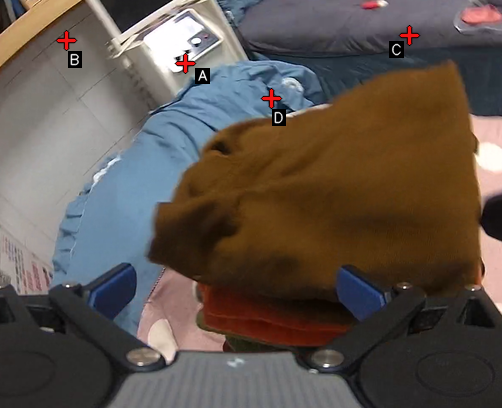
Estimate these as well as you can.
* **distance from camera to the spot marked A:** 102.5 centimeters
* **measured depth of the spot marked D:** 77.1 centimeters
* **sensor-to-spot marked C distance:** 87.7 centimeters
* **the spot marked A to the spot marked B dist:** 63.1 centimeters
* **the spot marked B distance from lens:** 108.4 centimeters
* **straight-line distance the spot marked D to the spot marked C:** 59.7 centimeters
